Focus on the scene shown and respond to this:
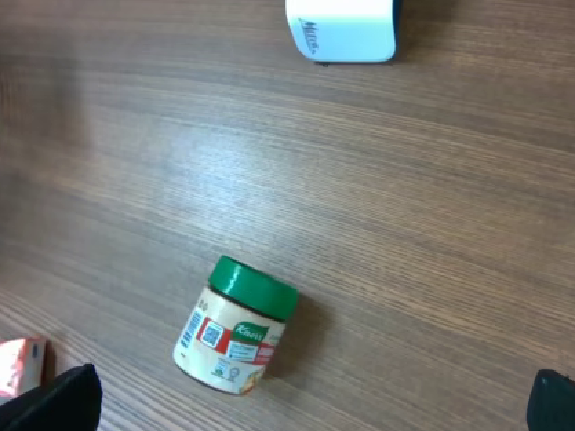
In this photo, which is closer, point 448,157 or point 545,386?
point 545,386

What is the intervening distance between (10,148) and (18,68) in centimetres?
11.2

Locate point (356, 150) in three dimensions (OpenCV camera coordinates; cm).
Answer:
(5.8, -5.4, 37.6)

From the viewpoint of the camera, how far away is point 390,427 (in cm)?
30.5

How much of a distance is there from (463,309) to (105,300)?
0.32 m

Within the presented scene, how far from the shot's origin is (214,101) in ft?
1.47

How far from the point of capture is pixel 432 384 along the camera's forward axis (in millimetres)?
303

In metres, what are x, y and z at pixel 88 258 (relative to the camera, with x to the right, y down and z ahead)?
(-0.194, 0.042, 0.448)

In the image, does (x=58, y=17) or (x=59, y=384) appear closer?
(x=59, y=384)

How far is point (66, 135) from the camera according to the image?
51.0 cm

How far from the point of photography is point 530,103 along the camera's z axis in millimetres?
334

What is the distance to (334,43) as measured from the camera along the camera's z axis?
1.258 feet

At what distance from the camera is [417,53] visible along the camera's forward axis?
38.2cm

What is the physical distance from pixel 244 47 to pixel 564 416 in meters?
0.44

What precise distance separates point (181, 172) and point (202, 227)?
0.06 m

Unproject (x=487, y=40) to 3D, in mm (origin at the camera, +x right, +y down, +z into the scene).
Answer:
(166, -145, 362)

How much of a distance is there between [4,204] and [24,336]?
15.7 centimetres

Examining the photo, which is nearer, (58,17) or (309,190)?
(309,190)

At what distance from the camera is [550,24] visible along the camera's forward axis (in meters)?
0.35

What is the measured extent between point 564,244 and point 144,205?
362mm

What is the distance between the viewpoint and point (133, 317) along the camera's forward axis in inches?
16.11

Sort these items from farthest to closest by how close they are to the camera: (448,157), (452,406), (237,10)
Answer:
1. (237,10)
2. (448,157)
3. (452,406)

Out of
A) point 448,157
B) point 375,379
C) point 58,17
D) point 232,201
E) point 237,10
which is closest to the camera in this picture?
point 375,379
